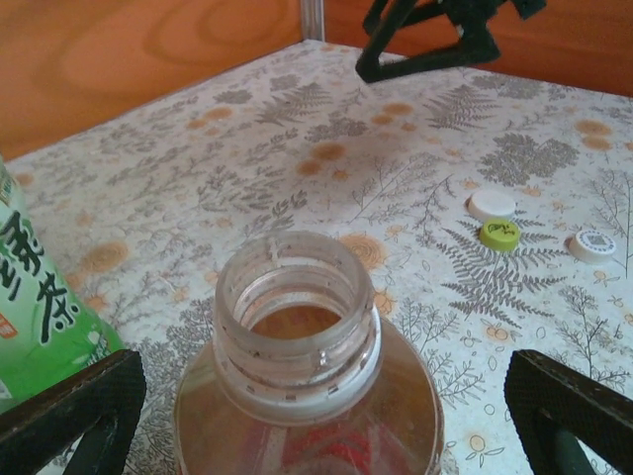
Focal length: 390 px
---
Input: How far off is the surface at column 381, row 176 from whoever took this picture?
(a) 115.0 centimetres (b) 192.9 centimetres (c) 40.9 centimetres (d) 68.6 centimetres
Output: (c)
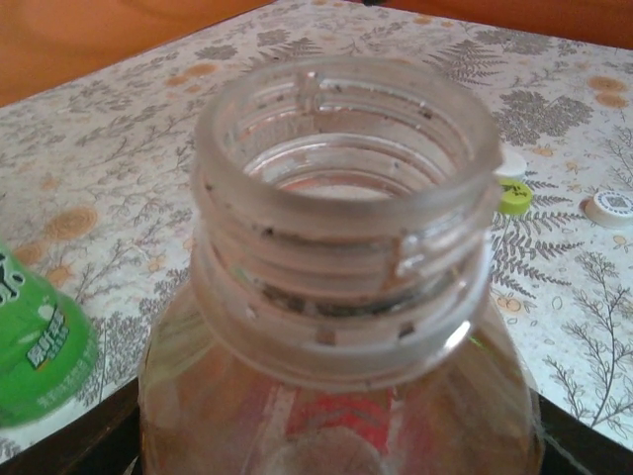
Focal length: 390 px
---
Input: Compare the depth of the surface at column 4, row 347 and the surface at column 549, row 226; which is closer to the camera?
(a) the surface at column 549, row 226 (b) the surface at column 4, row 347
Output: (b)
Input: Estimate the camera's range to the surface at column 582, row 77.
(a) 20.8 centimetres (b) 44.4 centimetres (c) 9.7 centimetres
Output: (b)
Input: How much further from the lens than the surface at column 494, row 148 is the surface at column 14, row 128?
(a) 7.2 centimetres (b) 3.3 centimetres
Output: (a)
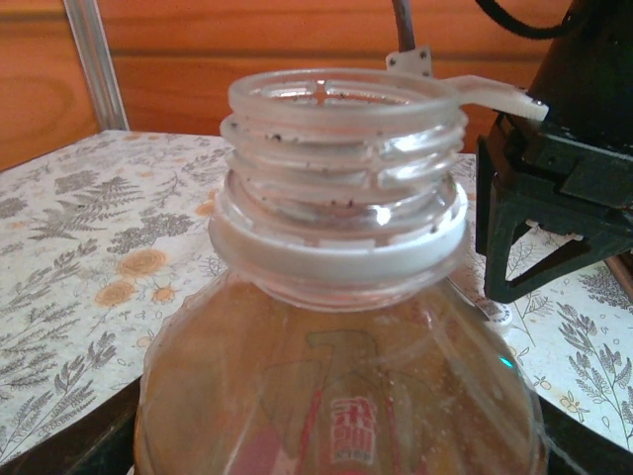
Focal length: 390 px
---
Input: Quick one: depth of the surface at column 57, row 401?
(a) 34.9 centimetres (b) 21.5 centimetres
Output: (b)
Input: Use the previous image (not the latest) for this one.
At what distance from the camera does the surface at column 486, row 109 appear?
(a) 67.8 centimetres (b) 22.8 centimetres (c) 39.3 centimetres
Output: (c)
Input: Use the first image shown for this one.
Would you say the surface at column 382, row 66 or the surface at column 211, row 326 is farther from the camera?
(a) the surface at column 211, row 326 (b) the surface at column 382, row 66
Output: (a)
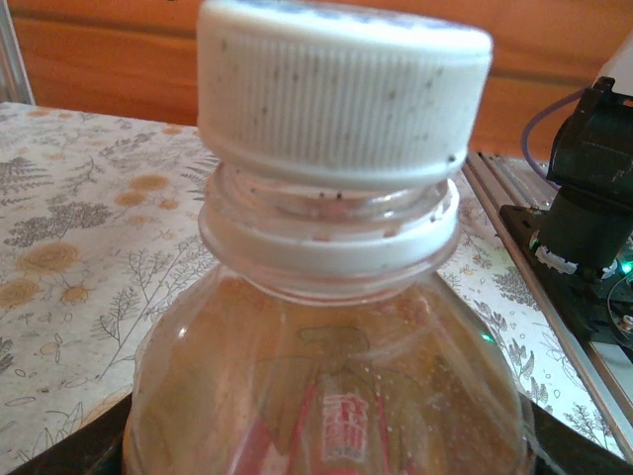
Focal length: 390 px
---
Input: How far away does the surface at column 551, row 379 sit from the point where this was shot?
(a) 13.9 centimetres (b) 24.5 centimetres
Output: (b)
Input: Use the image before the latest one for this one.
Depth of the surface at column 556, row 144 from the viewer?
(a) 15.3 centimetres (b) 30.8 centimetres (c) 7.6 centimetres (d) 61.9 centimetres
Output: (a)
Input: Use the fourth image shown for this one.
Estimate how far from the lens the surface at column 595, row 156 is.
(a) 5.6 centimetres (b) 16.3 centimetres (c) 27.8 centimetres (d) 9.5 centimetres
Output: (c)
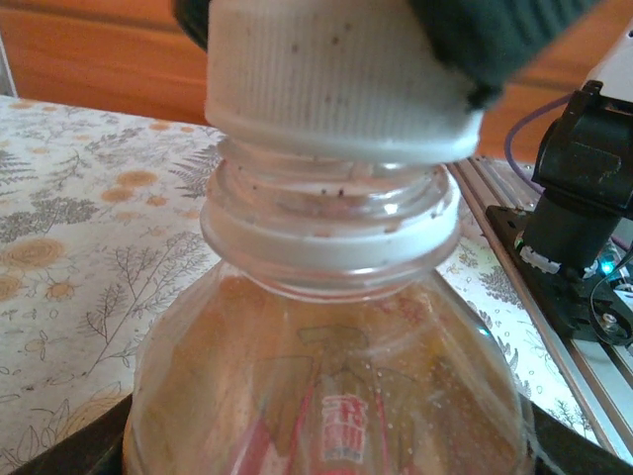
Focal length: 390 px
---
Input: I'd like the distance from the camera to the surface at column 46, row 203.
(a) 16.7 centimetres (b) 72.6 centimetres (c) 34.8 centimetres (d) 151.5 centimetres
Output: (c)
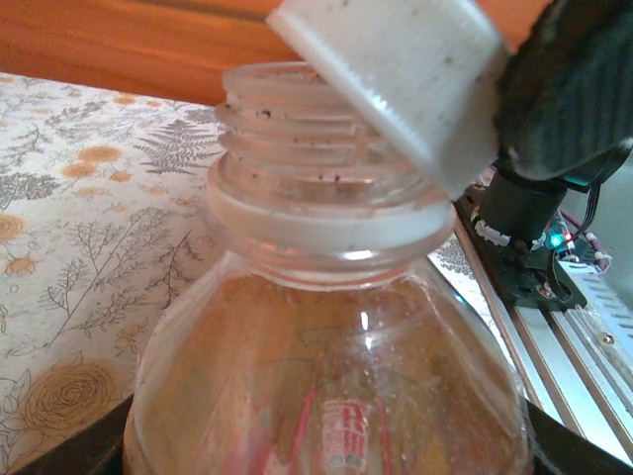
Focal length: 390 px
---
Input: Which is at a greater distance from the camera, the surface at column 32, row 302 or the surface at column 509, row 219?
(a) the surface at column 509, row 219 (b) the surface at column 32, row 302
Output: (a)
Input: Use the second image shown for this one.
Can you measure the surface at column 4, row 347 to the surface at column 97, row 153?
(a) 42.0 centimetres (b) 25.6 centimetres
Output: (b)
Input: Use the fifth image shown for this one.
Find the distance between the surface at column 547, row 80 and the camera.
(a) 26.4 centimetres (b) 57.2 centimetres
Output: (b)
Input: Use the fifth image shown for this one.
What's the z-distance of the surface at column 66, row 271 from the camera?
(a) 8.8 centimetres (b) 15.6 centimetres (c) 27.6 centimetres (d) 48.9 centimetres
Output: (c)
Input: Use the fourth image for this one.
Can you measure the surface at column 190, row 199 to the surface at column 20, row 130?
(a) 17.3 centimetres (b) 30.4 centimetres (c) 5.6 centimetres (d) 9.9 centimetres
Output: (b)
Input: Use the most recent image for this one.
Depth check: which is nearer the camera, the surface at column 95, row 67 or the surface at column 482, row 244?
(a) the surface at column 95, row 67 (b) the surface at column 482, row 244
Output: (b)
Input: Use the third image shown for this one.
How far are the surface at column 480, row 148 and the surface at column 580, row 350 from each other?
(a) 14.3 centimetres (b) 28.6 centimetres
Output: (a)
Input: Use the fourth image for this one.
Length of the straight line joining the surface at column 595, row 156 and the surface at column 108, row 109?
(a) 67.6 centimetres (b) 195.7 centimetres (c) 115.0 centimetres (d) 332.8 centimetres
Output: (a)
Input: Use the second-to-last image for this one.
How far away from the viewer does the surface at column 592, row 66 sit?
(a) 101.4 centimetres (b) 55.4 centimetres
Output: (b)
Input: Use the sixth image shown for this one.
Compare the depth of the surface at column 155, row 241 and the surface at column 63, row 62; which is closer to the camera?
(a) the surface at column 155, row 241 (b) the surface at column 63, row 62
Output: (a)
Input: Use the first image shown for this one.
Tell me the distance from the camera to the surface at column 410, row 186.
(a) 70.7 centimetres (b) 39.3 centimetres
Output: (b)
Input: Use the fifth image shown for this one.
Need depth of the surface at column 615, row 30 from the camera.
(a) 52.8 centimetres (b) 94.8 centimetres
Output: (a)
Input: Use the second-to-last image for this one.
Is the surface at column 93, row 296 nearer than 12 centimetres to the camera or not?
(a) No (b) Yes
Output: (a)
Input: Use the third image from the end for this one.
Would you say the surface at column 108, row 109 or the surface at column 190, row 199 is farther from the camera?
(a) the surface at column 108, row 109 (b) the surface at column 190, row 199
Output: (a)
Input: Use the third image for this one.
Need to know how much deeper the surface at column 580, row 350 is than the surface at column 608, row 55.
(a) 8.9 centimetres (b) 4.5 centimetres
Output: (a)
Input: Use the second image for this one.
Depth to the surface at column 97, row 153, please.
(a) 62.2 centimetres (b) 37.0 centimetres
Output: (b)
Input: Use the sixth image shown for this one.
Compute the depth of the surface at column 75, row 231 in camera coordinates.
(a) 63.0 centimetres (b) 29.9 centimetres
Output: (b)
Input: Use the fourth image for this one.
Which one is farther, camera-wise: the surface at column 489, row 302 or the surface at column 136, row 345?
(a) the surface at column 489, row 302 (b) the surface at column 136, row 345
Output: (a)
